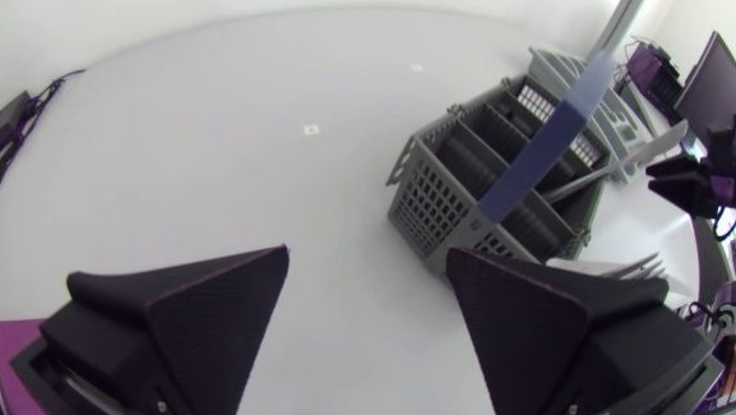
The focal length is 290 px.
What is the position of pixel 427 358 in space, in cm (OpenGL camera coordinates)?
(5.3, -13.6, -23.2)

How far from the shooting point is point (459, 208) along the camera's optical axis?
0.195 meters

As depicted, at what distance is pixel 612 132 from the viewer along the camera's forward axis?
42.7 centimetres

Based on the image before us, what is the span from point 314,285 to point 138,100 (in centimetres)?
40.2

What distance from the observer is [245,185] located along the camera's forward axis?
29.0 centimetres

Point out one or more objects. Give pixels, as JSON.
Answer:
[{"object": "small black box", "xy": [9, 111]}, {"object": "thin dark cable", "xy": [56, 82]}]

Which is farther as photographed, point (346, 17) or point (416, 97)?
point (346, 17)

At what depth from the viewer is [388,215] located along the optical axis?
29.1cm

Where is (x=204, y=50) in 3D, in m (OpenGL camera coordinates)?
(-0.298, 0.278, -0.406)

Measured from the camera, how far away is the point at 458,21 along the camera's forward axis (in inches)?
24.02

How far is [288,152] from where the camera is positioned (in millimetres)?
320

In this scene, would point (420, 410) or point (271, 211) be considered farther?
point (271, 211)

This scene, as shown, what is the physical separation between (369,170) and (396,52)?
0.908 ft

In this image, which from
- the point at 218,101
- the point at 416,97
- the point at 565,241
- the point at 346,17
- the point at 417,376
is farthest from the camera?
the point at 346,17

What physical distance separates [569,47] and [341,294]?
4.480 feet

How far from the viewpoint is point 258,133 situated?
328 millimetres

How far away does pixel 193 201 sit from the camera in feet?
0.886
